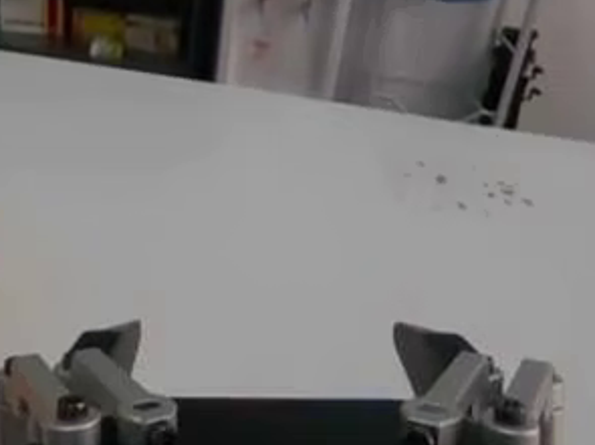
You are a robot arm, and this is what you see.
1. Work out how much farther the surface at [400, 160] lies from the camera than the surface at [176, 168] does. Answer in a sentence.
Relative to the surface at [176, 168], the surface at [400, 160] is further back by 83 millimetres.
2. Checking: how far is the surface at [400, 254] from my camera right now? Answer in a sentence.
Looking through the camera, the surface at [400, 254] is about 460 millimetres away.
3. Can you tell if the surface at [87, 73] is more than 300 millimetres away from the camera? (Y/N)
Y
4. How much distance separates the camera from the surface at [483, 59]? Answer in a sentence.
The surface at [483, 59] sits 1918 millimetres from the camera.
